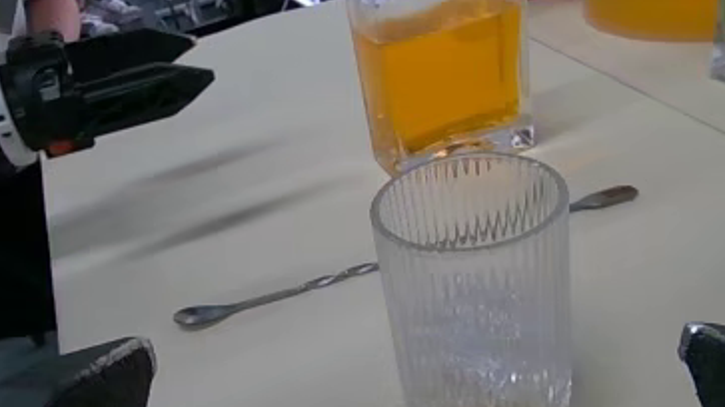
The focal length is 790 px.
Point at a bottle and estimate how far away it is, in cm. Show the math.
Location: (436, 6)
Edges: (355, 38), (524, 8)
Size in pixels = sqrt((524 - 355)**2 + (38 - 8)**2) = 172 px
Real size ~ 10.0 cm
Depth = focal length * real size / size in pixels = 790 * 10.0 / 172 = 45.9 cm
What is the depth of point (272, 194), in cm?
49.1
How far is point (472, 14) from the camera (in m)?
0.45
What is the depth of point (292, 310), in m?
0.39
